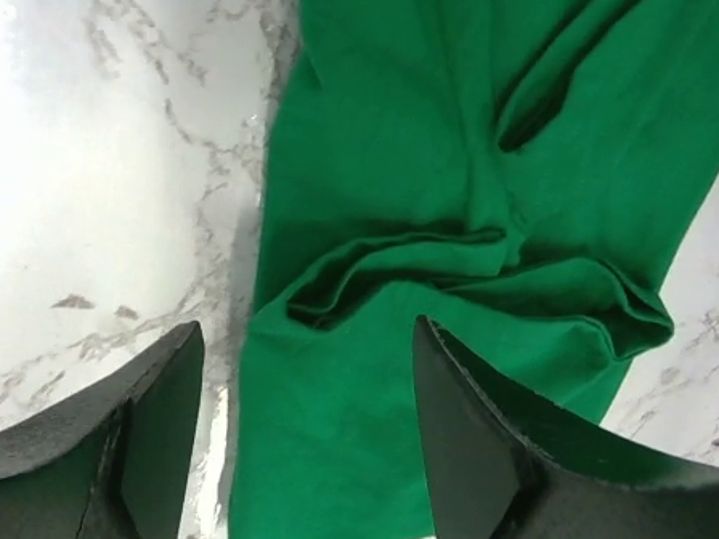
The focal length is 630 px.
Does pixel <532, 202> appear deeper in the image than pixel <161, 210>? Return a boolean.

True

Now find how far pixel <532, 202> is from pixel <487, 36>. In cm, please. Digits only.

7.2

Could you work out the distance between pixel <342, 501> and pixel <629, 138> (cm)? Digits only.

21.2

Next: pixel <400, 47> or pixel <629, 138>, which is closer to the camera?

pixel <400, 47>

I want to know how far pixel <633, 448> is from the camera. In cm, please. Digits only.

7.8

What's the depth of pixel <342, 501> in this frame (cm)? Digits only.

31.5

